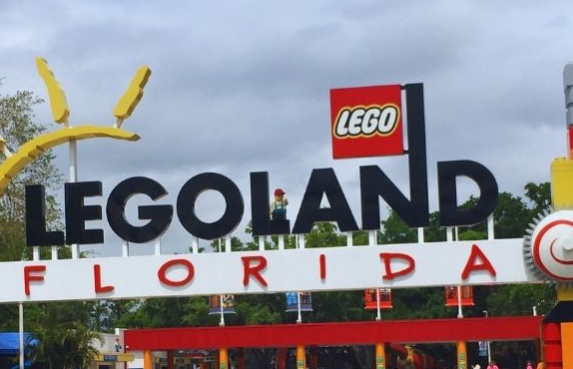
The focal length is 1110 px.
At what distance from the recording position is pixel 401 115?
25224mm

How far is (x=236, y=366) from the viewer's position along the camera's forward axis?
7332 cm

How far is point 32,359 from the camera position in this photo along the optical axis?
51890 millimetres

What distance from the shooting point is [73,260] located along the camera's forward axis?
2441cm

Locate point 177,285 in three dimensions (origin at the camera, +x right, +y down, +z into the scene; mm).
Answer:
(-2392, 2215, 24211)

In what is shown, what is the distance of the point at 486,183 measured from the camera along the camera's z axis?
2436 centimetres

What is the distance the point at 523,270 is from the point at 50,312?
39.0 metres

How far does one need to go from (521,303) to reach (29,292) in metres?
56.6

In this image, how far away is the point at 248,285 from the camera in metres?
24.2

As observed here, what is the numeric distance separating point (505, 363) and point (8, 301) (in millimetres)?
56835

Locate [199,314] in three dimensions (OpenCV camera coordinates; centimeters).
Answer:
(-616, 917, 7786)

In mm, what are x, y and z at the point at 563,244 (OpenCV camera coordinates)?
(5421, 1193, 21975)

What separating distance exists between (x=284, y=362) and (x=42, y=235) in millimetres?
45901

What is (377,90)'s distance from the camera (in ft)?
83.6

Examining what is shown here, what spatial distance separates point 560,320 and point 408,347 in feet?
178

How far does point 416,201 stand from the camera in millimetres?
24544

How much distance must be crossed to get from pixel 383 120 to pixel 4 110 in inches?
737

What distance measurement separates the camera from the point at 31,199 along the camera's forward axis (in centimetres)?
2508
